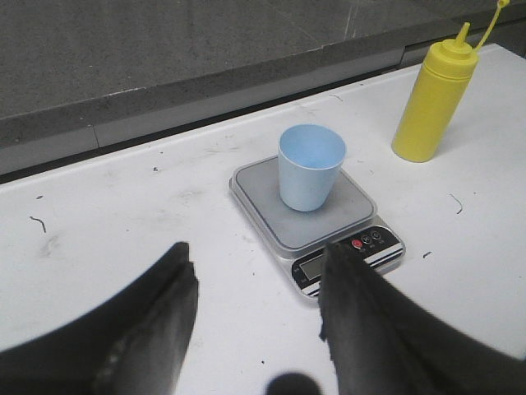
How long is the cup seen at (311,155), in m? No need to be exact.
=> 0.10 meters
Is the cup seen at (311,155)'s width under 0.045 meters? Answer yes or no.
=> No
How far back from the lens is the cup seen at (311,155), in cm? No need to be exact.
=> 48 centimeters
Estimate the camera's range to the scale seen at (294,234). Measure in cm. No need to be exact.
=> 45 centimeters
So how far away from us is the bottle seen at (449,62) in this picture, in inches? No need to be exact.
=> 20 inches
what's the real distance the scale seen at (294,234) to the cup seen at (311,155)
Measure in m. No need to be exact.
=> 0.10 meters
